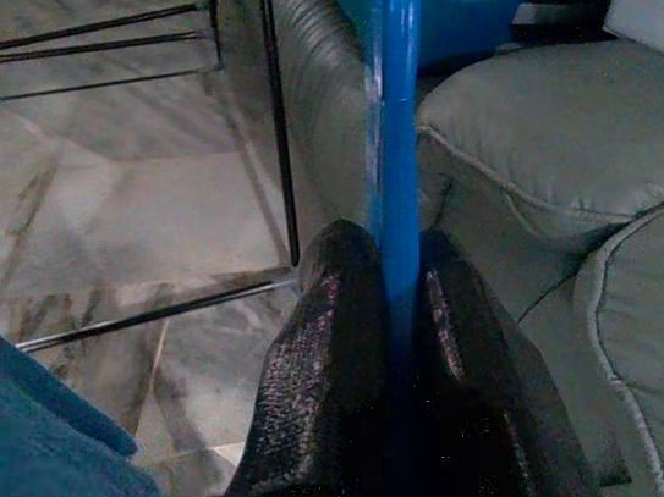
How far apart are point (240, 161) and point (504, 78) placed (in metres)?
0.75

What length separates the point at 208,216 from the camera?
3.197 feet

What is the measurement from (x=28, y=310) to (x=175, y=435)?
33.5 centimetres

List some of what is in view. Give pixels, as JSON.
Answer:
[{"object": "blue hanger", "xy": [393, 132]}]

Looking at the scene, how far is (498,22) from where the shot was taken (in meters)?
0.50

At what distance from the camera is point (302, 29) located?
0.67 metres

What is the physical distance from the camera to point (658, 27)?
42.3 cm

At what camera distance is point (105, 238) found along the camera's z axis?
0.92m

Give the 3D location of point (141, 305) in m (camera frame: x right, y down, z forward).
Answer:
(-0.323, 0.097, 0.850)

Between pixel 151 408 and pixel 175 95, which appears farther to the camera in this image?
pixel 175 95

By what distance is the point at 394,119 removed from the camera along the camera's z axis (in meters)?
0.07

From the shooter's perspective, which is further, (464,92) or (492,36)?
(492,36)

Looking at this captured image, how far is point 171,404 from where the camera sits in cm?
76.1

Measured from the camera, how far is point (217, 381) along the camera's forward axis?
787 millimetres

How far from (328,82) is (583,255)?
394 millimetres

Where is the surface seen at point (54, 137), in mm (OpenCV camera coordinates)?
(-593, -239, 1063)

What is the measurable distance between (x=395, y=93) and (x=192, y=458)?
753mm

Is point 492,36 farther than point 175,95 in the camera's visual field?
No
